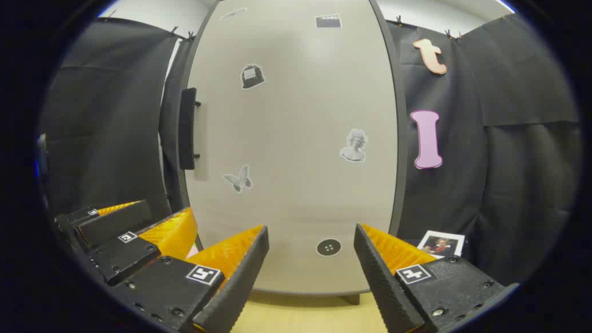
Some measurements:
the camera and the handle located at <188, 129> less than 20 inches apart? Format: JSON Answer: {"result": true}
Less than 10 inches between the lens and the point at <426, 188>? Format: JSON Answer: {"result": false}
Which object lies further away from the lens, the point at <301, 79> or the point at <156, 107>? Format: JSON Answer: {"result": "point at <156, 107>"}
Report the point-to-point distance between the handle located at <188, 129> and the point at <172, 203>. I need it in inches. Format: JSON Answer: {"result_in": 30.2}
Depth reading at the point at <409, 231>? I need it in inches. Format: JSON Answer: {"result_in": 31.1}
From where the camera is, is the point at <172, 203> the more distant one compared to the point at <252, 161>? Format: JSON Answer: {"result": true}
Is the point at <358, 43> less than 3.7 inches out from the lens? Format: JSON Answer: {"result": false}
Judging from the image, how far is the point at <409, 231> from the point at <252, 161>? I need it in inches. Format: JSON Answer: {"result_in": 37.1}
